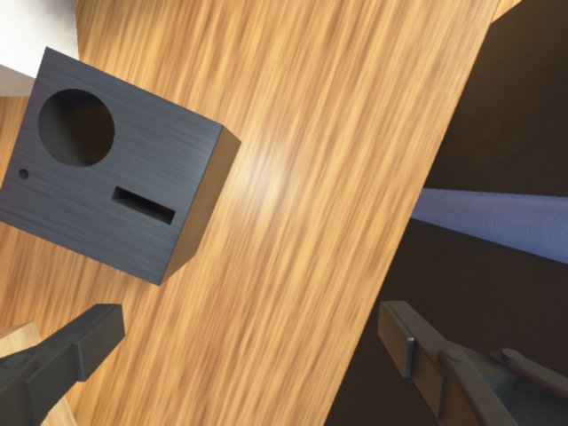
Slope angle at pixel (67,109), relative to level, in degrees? Roughly 90 degrees.
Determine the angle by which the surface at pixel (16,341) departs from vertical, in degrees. Roughly 0 degrees.
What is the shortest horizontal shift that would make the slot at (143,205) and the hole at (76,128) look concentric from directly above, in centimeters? Roughly 5.3 centimetres.
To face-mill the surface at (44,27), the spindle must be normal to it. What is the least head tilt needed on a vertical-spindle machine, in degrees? Roughly 90 degrees.
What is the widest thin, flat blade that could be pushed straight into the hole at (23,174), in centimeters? Roughly 0.6 centimetres.
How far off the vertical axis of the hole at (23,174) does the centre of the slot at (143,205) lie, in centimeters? Roughly 6.6 centimetres.
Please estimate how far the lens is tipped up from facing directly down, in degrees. Roughly 7 degrees.
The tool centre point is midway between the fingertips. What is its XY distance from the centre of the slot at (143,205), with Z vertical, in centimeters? Roughly 7.6 centimetres.
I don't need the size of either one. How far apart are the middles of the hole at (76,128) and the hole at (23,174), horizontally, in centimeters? Roughly 3.9 centimetres.
